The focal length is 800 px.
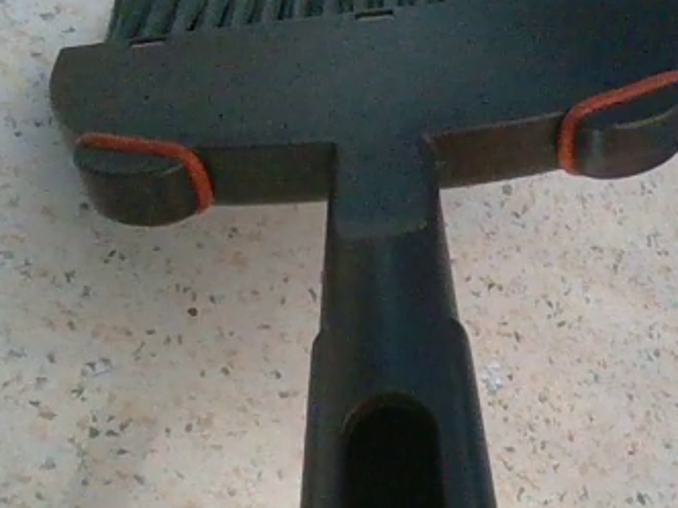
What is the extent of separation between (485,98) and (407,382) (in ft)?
0.231

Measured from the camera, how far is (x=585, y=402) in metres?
0.263

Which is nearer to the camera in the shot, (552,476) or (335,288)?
(335,288)

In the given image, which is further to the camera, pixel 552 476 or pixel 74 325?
pixel 552 476

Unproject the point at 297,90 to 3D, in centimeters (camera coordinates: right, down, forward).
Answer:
(-0.8, -3.1, 15.9)

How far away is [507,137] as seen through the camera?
0.147m

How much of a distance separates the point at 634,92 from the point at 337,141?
55 mm

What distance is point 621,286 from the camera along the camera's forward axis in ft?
0.960

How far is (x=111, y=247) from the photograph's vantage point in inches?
8.12

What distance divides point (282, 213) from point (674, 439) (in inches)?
6.57

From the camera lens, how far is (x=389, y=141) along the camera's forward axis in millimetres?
144

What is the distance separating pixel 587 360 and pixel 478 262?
0.054 meters

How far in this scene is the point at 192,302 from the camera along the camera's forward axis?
21.1 cm

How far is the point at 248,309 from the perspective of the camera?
21.8cm

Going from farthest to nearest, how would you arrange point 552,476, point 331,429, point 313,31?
point 552,476 > point 313,31 > point 331,429

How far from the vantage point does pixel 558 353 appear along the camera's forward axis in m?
0.266

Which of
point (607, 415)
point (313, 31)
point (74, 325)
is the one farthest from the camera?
point (607, 415)

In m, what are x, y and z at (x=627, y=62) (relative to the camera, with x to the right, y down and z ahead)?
(0.055, -0.037, 0.152)

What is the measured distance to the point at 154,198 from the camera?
15.7 cm

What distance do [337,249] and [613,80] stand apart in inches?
2.60

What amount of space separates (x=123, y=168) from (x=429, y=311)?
0.073 m

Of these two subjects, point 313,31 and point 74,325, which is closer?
point 313,31

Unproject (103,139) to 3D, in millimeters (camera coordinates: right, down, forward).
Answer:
(-45, -21, 161)
